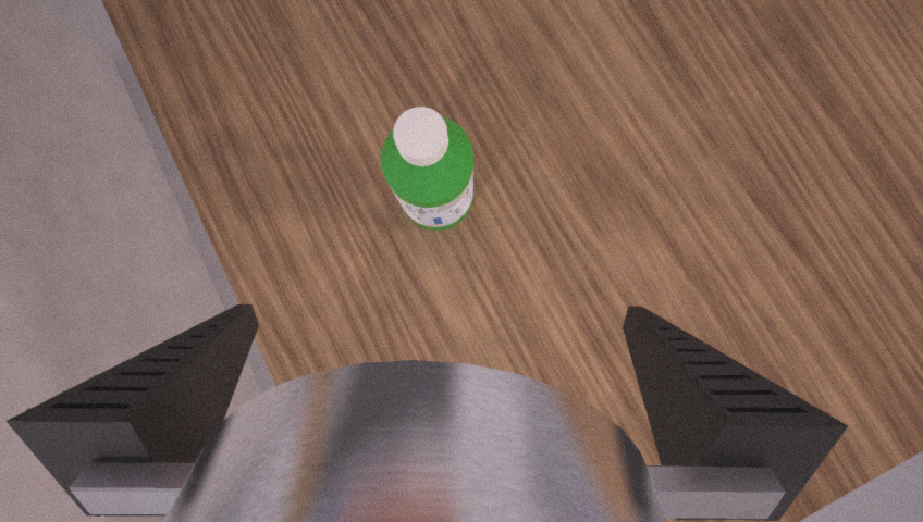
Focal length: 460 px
Left or right: where is the spot at column 840, row 138 relative to the jaws?
Right
I need to know whether the bottle is less than 0.2 metres from the hand's fingertips. Yes or no?
Yes
If the hand keeps moving straight where it points, how far until the fingertips are level with the spot at column 840, row 138?
0.273 metres
What left-right shift would put the TCP in line with the spot at column 303, row 129?
Left by 0.131 metres
Along the line the hand is pointing, how far ahead of the fingertips does the spot at column 722, row 257 lie?
0.209 metres
